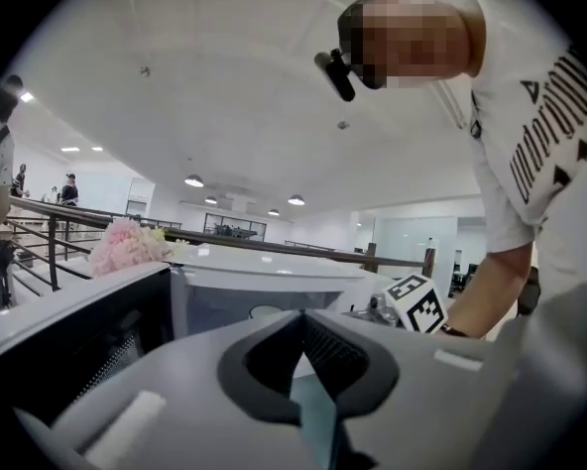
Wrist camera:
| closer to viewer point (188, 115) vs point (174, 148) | Point (188, 115) |
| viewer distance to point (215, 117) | 2.64 meters |
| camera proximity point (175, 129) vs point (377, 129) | Point (377, 129) |
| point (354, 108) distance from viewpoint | 2.09 meters |
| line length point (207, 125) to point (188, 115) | 0.51 meters |
